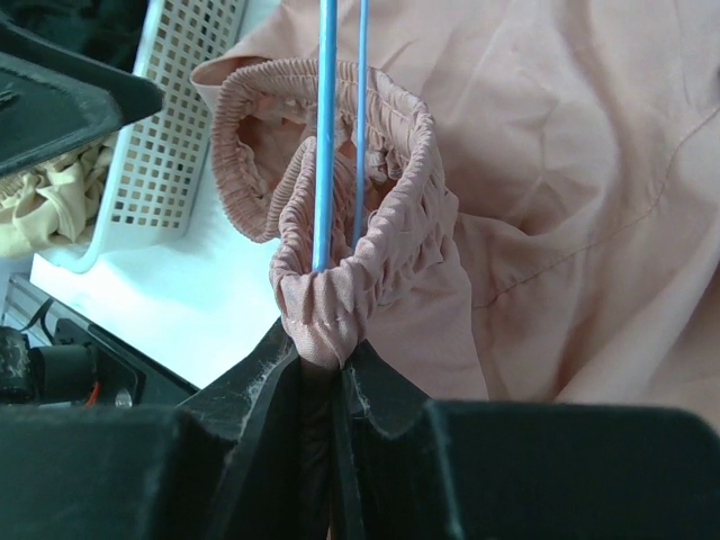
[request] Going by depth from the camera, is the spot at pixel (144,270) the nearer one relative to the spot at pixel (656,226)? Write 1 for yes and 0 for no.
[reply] 0
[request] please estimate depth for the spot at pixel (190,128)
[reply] roughly 416 mm
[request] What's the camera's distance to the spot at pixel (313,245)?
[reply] roughly 122 mm
